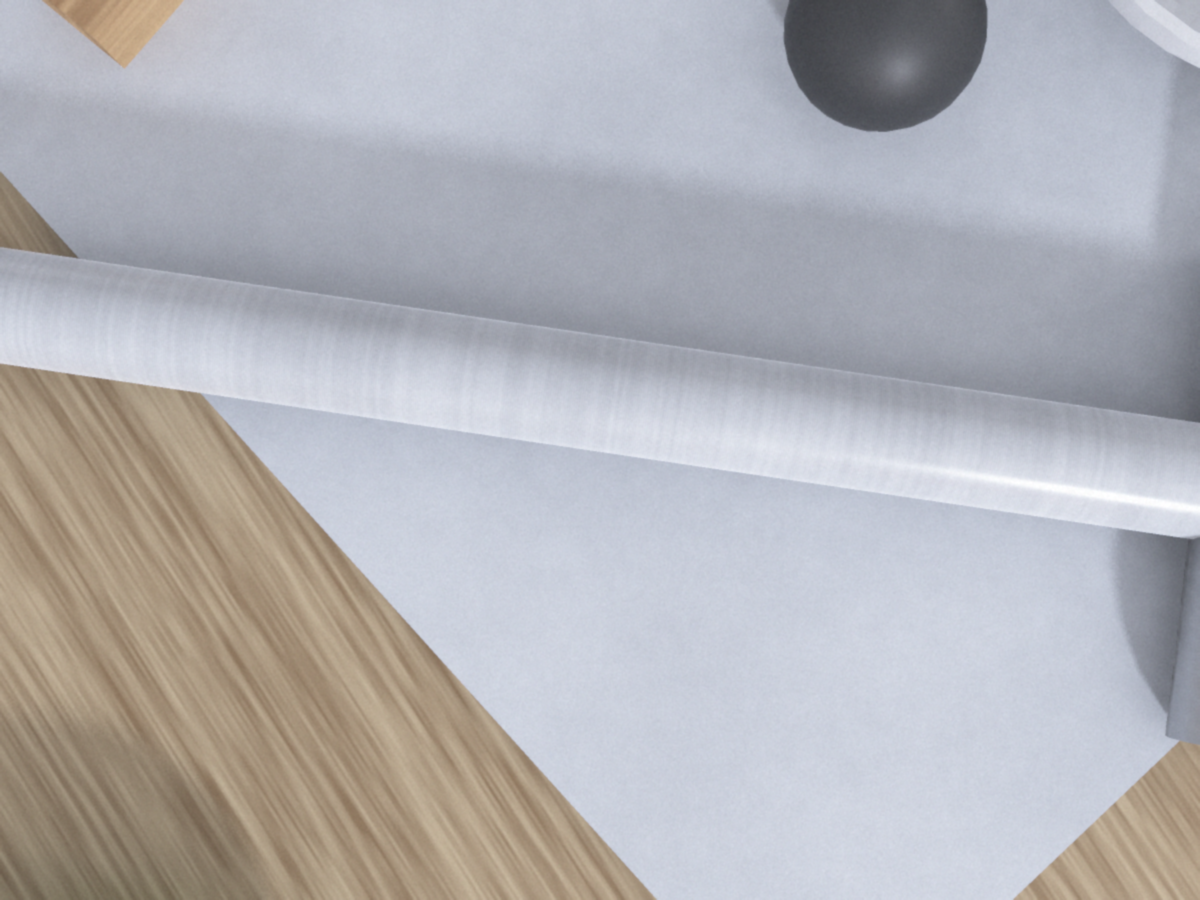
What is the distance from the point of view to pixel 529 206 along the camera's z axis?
1.090 ft

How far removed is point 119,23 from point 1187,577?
0.260m

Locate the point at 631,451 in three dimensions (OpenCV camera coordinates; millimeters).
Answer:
(7, 0, 311)

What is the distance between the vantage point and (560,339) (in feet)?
1.012

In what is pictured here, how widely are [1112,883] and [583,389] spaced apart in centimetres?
16.1

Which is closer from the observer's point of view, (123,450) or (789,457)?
(789,457)

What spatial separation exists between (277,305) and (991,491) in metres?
0.155

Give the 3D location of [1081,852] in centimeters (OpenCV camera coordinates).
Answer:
(10.7, 8.9, 32.4)

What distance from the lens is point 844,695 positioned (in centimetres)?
32.4

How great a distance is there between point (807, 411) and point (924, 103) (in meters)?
0.068

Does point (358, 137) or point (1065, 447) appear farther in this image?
point (358, 137)

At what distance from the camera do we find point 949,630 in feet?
1.067

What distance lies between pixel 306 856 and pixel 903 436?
16.0 cm

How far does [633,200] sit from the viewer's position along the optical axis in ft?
1.090

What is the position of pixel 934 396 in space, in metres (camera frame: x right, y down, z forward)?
(0.070, -0.011, 0.307)

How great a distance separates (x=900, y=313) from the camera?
0.330 metres

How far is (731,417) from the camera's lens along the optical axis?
303 mm

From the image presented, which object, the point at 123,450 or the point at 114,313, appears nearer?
the point at 114,313

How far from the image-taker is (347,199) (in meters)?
0.332

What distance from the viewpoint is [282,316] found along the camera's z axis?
1.004 feet

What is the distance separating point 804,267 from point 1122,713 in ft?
0.399
